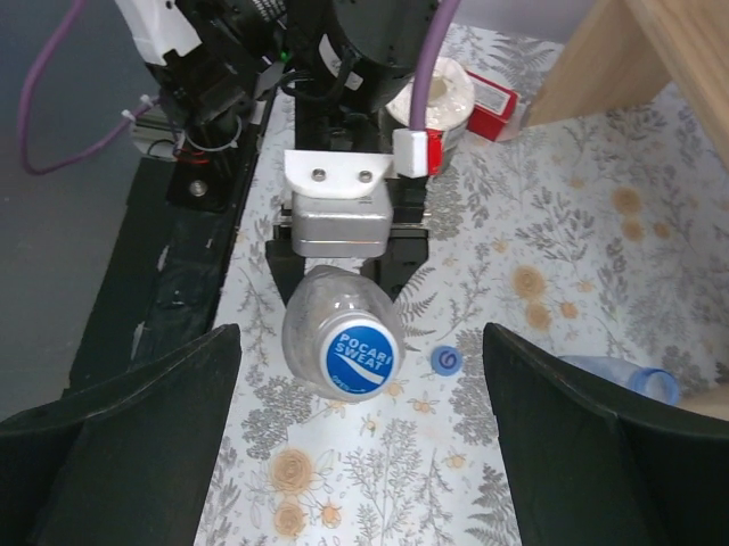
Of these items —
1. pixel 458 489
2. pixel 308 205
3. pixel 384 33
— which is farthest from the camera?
pixel 458 489

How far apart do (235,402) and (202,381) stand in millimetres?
356

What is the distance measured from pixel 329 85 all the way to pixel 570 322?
1.291 ft

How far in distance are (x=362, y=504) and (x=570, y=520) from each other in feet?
1.247

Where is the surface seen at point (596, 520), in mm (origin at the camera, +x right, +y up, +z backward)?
(40, -42, -77)

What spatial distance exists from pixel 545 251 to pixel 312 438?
337 millimetres

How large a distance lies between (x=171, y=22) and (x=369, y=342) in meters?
0.359

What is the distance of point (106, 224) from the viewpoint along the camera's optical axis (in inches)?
19.47

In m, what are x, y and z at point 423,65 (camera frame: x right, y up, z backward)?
(0.023, 0.085, -0.177)

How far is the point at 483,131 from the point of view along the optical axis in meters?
0.567

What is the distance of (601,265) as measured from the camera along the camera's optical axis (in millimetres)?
529

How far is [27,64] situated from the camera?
554mm

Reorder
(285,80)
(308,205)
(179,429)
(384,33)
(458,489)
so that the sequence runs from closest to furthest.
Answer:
(179,429)
(308,205)
(384,33)
(285,80)
(458,489)

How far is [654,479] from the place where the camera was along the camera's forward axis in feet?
0.201

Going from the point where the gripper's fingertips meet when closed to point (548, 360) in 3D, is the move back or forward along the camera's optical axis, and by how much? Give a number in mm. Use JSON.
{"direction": "back", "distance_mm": 40}

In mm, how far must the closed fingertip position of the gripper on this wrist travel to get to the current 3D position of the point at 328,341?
15

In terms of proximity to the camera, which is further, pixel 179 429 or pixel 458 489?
pixel 458 489

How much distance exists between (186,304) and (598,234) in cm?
48.6

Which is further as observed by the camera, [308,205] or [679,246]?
[679,246]

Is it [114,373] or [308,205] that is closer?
[308,205]

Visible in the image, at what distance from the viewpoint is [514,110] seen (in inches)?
23.27

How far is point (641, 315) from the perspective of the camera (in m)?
0.513

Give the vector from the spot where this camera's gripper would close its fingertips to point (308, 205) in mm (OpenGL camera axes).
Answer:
(-22, 49, -33)

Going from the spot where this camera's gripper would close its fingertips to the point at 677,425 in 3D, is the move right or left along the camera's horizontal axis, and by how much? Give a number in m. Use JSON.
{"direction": "right", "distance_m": 0.049}

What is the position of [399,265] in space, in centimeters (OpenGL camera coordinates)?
(2.0, 0.7, -25.7)

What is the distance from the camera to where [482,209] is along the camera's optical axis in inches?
21.22

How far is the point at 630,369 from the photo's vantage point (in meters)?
0.346
